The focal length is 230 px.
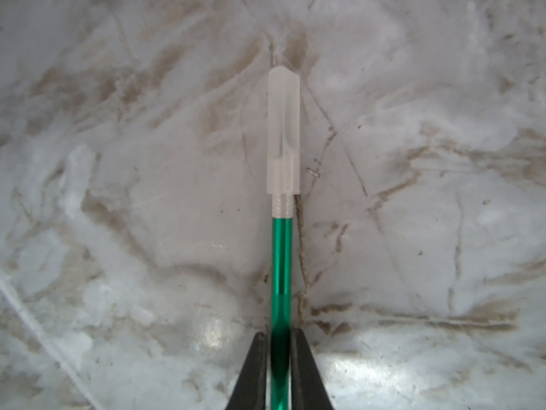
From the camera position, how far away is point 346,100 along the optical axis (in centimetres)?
8.8

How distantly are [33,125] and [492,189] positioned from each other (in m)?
0.187

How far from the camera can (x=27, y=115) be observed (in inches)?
3.97

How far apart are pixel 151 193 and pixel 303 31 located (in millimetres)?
85

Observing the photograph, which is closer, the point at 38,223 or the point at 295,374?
the point at 295,374

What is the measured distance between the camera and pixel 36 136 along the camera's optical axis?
0.101 metres

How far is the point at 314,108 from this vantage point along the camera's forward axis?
89 millimetres

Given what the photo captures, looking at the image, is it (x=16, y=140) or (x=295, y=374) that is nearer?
(x=295, y=374)

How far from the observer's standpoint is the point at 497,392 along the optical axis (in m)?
0.088

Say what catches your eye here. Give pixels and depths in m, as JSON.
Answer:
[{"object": "green carving knife", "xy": [280, 266], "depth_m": 0.088}]

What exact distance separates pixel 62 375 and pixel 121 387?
30 millimetres

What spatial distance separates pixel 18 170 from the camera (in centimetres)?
10.3

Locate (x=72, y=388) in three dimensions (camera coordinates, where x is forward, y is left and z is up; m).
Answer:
(0.107, 0.095, -0.081)

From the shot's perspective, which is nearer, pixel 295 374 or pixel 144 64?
pixel 295 374

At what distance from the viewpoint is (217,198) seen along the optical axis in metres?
0.095

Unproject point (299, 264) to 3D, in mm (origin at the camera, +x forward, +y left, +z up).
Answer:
(93, -11, -23)

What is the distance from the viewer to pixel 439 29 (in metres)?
0.084

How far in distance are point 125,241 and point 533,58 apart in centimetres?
16.8
